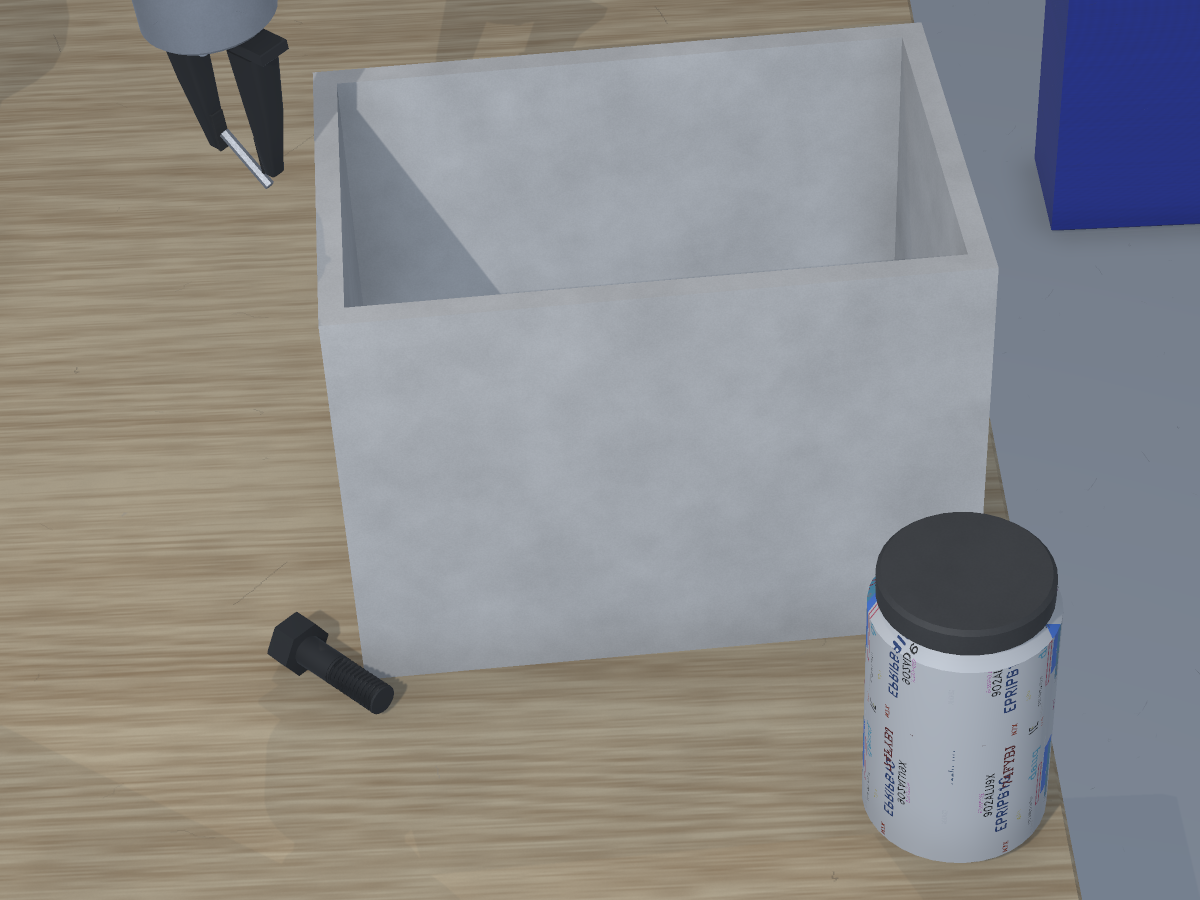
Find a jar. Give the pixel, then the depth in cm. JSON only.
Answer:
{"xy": [960, 686], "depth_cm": 122.8}

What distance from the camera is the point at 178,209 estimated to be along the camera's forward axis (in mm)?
1711

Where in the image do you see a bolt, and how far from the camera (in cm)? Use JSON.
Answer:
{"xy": [326, 663], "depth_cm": 139.5}

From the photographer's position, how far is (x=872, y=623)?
1.247m

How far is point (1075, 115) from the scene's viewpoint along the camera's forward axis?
2.912 metres

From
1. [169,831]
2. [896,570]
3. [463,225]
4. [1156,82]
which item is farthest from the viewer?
[1156,82]

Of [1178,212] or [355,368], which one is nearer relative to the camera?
[355,368]

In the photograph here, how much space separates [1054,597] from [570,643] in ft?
0.899

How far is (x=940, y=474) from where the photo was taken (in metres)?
1.357

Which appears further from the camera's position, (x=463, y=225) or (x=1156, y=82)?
(x=1156, y=82)

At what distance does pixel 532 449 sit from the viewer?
132.5 centimetres

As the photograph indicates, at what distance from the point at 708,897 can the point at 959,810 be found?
11.9cm

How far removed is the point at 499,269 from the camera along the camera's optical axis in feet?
4.896

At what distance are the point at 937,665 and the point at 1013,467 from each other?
5.031 ft

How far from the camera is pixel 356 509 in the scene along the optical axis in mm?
1339

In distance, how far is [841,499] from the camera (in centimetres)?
136.2

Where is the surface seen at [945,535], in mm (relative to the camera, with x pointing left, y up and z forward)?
(-150, -37, 1257)

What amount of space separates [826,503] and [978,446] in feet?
0.249

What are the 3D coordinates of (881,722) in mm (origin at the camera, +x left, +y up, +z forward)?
(-123, -119, 1272)
